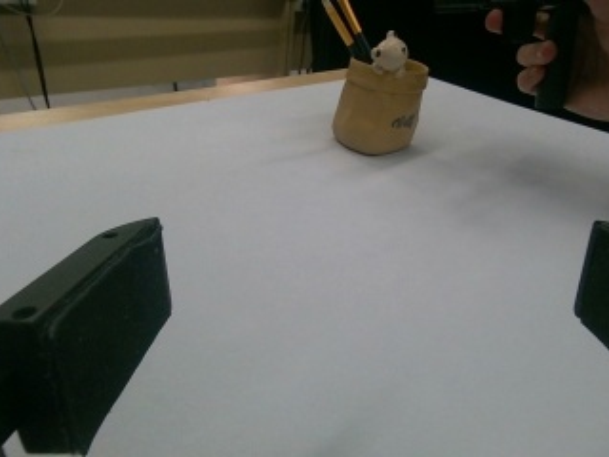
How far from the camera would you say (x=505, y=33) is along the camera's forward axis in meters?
0.358

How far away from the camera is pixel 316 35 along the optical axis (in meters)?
1.610

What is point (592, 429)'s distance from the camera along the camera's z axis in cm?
17.1

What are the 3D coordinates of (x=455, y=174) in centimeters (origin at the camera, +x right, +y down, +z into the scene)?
(14.0, -5.0, 37.3)

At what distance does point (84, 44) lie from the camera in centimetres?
140.7

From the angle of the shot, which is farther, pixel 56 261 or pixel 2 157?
pixel 2 157

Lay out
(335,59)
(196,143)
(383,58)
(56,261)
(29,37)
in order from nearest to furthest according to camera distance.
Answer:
(56,261)
(383,58)
(196,143)
(29,37)
(335,59)

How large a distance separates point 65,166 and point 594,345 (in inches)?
14.30

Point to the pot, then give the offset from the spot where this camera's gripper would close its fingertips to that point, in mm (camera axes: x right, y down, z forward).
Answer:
[379, 105], offset (50, -110, 251)

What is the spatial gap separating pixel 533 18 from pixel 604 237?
1.163ft

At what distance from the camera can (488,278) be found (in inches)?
9.85

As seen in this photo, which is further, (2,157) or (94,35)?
(94,35)

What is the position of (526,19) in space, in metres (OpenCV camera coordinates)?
(0.194, -0.182, 0.347)

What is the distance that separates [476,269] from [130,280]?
22.8 cm

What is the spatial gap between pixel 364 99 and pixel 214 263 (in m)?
0.213

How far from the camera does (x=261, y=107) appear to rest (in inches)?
18.51

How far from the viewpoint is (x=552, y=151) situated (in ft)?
1.465

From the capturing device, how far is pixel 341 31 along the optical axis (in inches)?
14.02
